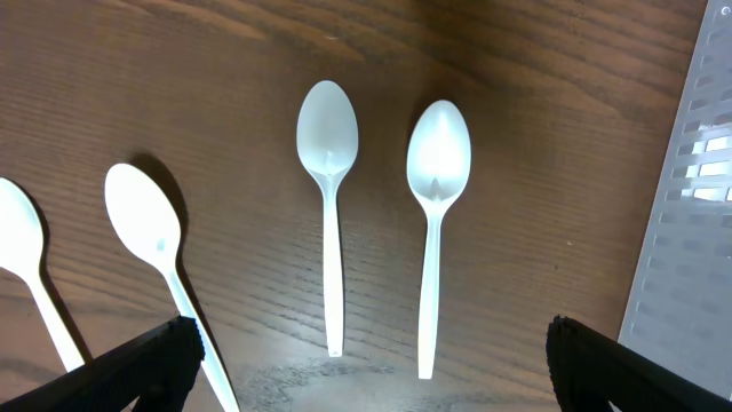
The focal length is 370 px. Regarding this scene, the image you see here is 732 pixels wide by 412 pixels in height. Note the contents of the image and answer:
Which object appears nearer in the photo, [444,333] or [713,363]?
[713,363]

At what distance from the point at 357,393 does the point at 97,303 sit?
0.572ft

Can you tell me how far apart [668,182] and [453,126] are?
0.138 metres

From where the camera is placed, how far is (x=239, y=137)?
23.1 centimetres

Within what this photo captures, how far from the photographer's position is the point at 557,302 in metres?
0.232

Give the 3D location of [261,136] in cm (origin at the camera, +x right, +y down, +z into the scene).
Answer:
(-6.7, -4.4, 23.1)

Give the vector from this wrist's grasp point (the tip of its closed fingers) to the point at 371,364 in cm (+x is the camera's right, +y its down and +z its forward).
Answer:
(0.3, 6.5, 13.8)

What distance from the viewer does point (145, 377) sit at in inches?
2.97

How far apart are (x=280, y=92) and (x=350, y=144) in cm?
5.5

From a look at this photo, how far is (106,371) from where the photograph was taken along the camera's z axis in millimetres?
65

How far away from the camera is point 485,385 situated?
233 millimetres

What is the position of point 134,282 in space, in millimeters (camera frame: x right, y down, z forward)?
(-148, 48, 233)

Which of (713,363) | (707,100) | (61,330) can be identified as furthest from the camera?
(61,330)

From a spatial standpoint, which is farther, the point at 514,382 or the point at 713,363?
the point at 514,382

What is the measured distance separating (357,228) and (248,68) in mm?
120

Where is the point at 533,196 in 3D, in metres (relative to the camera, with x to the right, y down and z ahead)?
(0.103, -0.007, 0.231)

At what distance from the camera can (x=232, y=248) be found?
0.232 meters

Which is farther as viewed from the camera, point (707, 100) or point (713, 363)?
point (707, 100)

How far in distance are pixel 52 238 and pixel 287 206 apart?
15.2 centimetres

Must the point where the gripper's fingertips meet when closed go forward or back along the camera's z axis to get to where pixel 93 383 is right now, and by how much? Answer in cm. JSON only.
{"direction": "back", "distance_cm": 3.3}

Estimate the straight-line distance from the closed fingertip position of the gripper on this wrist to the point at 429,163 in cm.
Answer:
14.1

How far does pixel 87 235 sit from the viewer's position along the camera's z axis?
0.233 metres

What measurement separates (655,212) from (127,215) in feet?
1.058

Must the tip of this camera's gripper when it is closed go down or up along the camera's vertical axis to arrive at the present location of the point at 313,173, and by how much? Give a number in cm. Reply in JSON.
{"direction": "up", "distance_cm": 5.4}

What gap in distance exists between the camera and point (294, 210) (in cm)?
23.2

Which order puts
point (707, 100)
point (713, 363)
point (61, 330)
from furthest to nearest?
point (61, 330) → point (707, 100) → point (713, 363)

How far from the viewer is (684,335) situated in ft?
0.627
